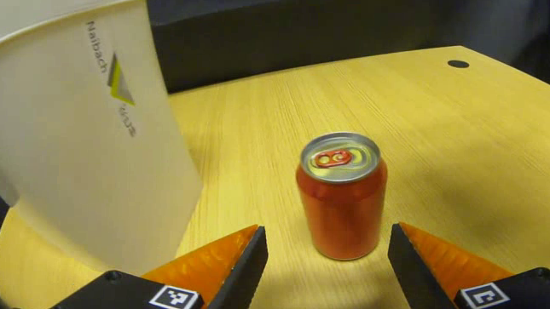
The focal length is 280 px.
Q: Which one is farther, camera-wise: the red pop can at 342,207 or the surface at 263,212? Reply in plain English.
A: The farther one is the surface at 263,212.
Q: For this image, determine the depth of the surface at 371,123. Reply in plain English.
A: Approximately 37.2 cm.
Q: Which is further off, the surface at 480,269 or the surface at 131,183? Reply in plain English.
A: The surface at 131,183.
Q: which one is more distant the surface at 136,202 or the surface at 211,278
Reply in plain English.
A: I think the surface at 136,202.
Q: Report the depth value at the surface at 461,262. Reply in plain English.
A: Maybe 8.9 cm.
